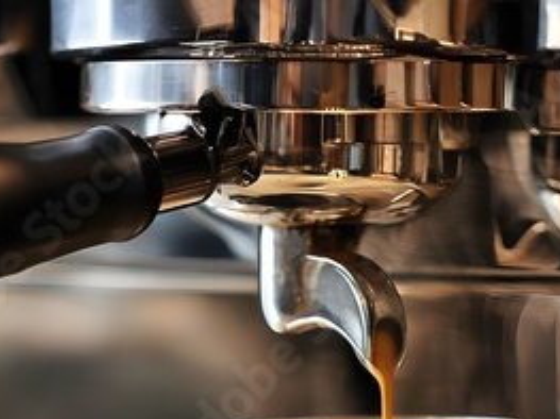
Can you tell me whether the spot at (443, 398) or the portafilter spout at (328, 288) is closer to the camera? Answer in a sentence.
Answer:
Between the spot at (443, 398) and the portafilter spout at (328, 288), the one closer to the camera is the portafilter spout at (328, 288).
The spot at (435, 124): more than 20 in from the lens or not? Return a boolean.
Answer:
true
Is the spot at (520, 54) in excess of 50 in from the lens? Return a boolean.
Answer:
false
